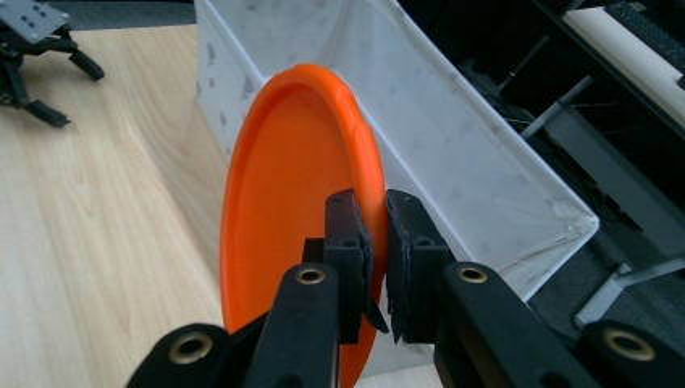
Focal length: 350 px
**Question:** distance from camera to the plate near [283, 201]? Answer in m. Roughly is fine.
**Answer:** 0.21m

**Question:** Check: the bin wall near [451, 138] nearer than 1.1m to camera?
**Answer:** yes

